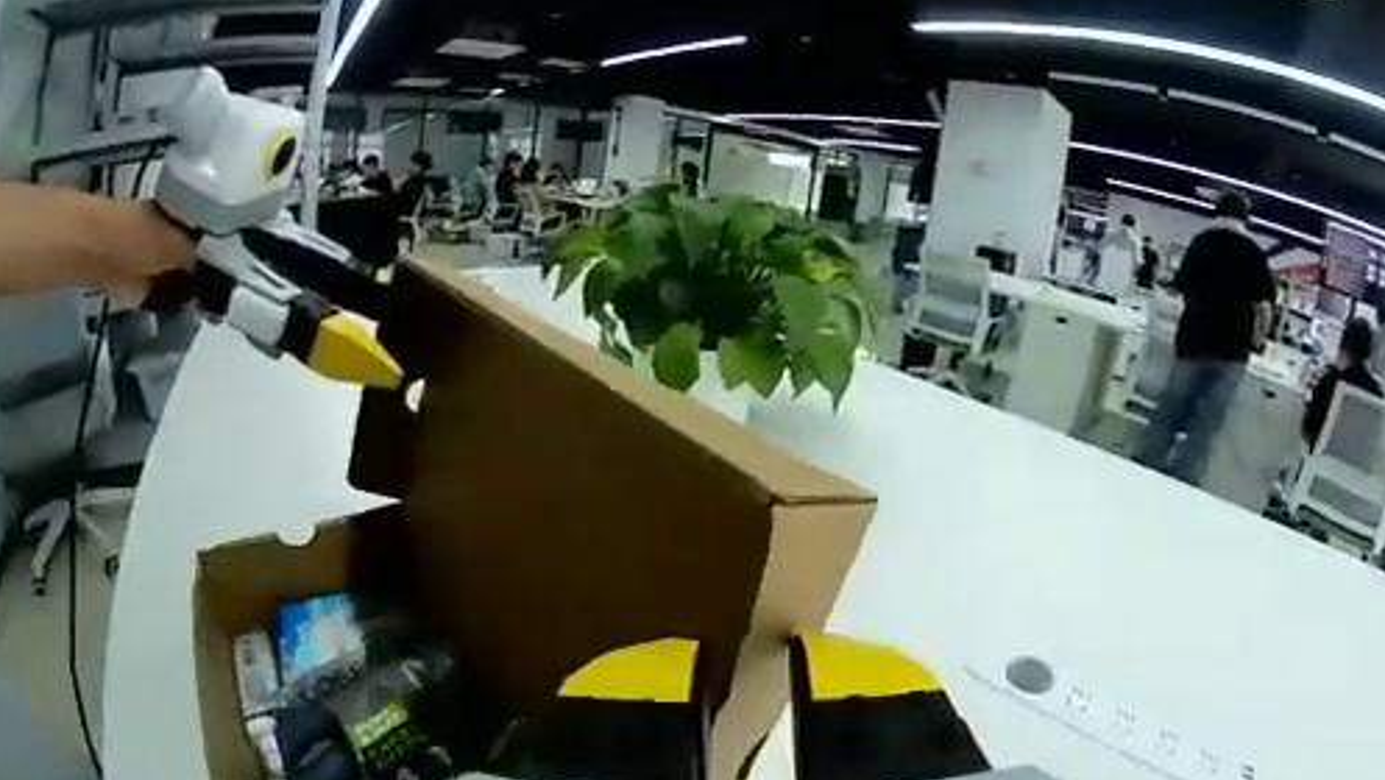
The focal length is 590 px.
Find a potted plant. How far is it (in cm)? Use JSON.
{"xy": [734, 293], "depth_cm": 58.5}
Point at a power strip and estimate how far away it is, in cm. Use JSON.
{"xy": [1107, 717], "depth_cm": 31.7}
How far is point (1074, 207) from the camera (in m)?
5.537
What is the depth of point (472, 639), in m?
0.244
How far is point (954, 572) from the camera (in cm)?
49.6
